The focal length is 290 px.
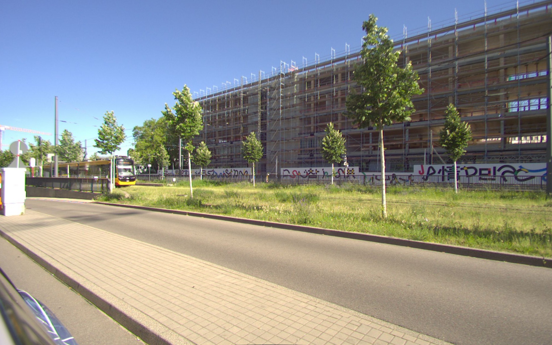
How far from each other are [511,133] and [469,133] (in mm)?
25401

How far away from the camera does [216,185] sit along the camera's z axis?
117 feet

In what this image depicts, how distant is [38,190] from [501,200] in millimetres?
38813

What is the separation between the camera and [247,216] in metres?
9.81

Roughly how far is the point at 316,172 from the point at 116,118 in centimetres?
3213

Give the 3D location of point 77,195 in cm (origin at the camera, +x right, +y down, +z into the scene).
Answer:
(-1475, 173, 2179)

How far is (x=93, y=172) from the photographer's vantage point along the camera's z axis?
37.6 m

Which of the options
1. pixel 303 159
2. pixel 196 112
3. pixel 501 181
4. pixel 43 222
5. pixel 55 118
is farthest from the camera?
pixel 303 159

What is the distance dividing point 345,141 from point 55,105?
31067 mm

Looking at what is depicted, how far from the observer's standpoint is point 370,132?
4353 cm

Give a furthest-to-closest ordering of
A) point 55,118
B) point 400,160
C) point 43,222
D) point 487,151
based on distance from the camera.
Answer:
point 400,160
point 487,151
point 55,118
point 43,222

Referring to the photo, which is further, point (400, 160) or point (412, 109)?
point (400, 160)

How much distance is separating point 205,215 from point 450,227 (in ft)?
24.5

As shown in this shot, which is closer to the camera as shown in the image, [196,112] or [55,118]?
[196,112]

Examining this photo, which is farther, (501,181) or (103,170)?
(103,170)

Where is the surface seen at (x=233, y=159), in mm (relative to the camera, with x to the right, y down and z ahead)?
(-8774, -2527, 65367)

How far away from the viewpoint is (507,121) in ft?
117

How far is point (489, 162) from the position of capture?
3524cm

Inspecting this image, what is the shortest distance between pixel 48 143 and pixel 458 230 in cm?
4199

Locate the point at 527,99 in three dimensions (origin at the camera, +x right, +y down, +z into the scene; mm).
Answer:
(28850, -7939, 32283)

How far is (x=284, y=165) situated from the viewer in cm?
5587

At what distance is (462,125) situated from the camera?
795 inches

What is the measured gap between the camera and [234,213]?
33.8 ft
